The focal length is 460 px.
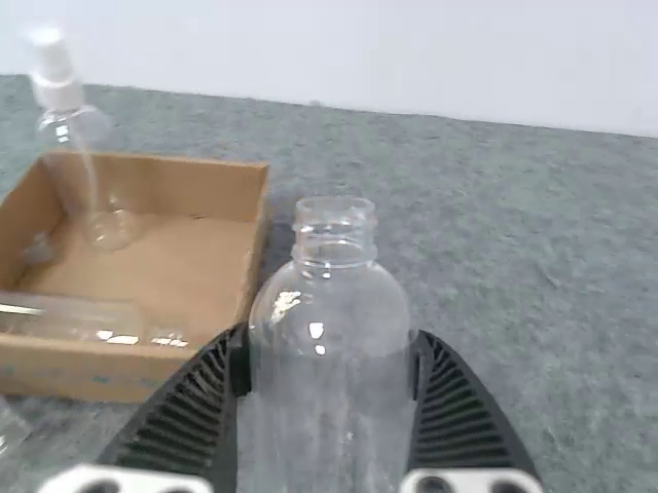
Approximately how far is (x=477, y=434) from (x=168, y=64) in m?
0.586

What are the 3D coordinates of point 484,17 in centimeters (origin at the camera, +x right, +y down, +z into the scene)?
(15.6, -24.5, 49.8)

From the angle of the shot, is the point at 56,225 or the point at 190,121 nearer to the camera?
the point at 56,225

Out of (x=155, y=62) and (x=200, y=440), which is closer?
(x=200, y=440)

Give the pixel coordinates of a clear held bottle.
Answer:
[332,276]

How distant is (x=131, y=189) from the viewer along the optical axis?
0.384 meters

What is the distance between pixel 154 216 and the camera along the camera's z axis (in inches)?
16.09

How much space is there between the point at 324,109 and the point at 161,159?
25.6 centimetres

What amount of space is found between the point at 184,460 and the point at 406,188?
1.320 ft

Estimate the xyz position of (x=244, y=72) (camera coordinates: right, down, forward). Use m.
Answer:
(-0.115, -0.212, 0.564)

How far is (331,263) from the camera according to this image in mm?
120

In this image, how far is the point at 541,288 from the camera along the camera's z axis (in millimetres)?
380

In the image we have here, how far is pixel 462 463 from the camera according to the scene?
0.082 m

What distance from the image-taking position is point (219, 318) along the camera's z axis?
0.338 metres

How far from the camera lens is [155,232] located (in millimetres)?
397

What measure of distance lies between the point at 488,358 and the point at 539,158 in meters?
0.282

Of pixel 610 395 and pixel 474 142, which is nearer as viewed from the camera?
pixel 610 395

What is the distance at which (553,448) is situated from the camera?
0.283m
